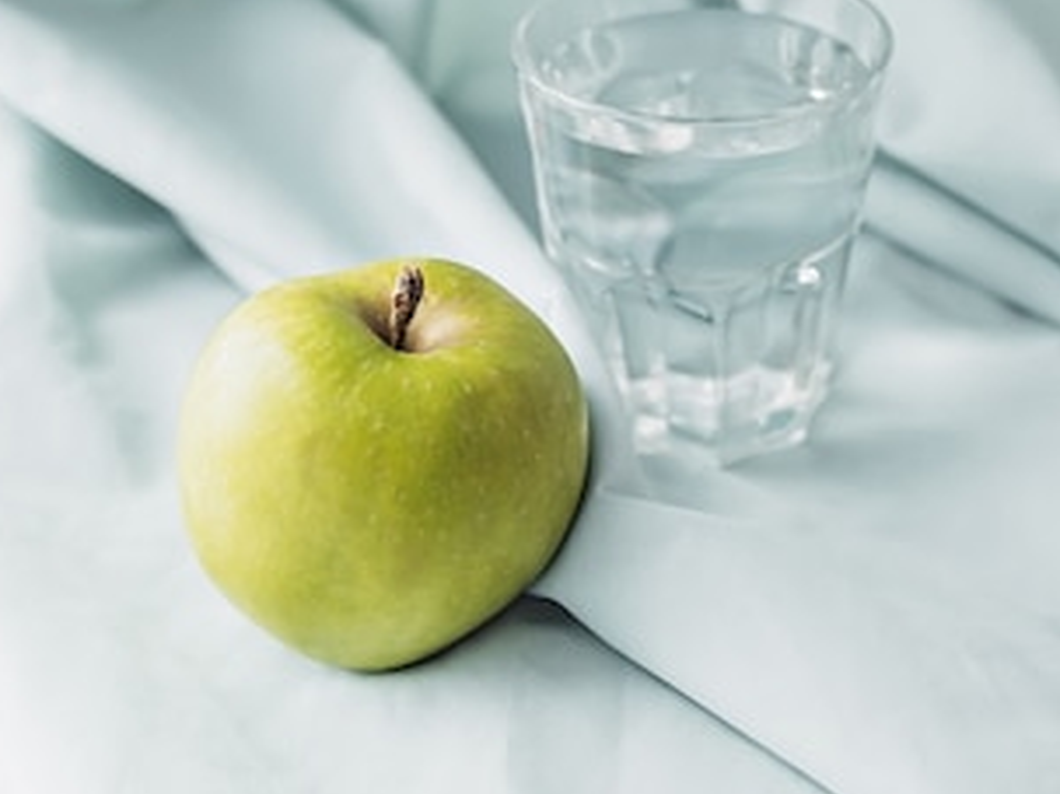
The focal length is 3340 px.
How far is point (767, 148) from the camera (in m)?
0.69
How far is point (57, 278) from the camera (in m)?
0.75
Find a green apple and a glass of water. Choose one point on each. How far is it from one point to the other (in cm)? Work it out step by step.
Green apple: at (379, 456), depth ≈ 61.6 cm
Glass of water: at (704, 183), depth ≈ 69.5 cm
Difference across the image ≈ 8.2 cm
Depth difference = 69.5 − 61.6 = 7.9 cm
Distance = √(difference across the image² + depth difference²) = √(8.2² + 7.9²) = 11.4 cm
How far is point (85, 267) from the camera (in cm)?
75.5
